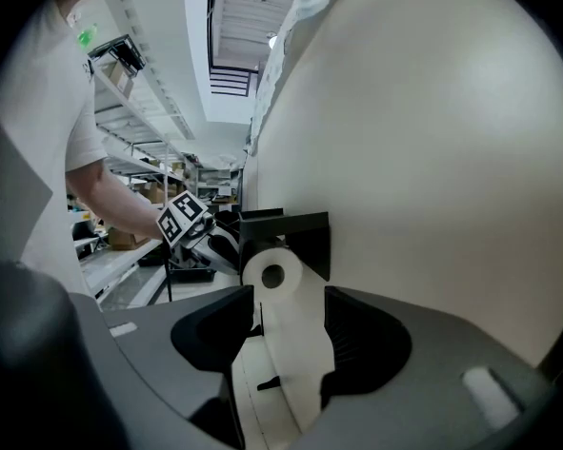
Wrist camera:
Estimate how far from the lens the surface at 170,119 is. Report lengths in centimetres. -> Around 218.4 centimetres.
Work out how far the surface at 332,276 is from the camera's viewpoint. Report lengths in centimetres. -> That's 17.4 centimetres.
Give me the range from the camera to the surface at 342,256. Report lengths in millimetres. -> About 156 millimetres.
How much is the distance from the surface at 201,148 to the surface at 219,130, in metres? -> Just about 1.010 metres.
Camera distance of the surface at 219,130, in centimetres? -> 252.2 centimetres or so.
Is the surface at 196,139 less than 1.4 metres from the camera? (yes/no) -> No
